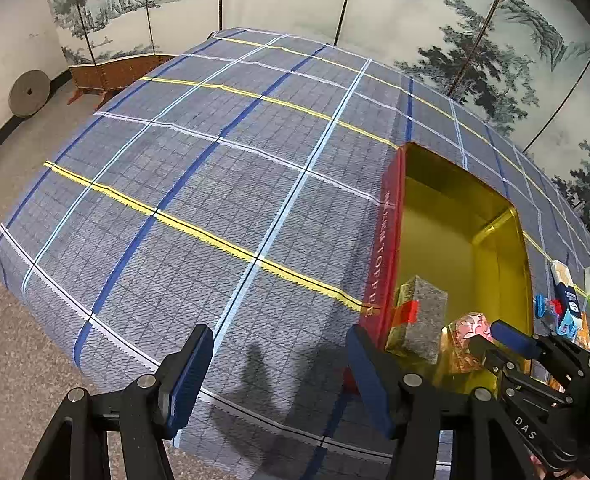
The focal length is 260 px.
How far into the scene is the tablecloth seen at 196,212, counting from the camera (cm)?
around 21.7cm
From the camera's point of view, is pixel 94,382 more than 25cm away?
no
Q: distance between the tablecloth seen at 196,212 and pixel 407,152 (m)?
around 0.221m
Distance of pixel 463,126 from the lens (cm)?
around 40.8cm
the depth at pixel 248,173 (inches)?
around 9.7in
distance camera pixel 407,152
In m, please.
around 0.248m
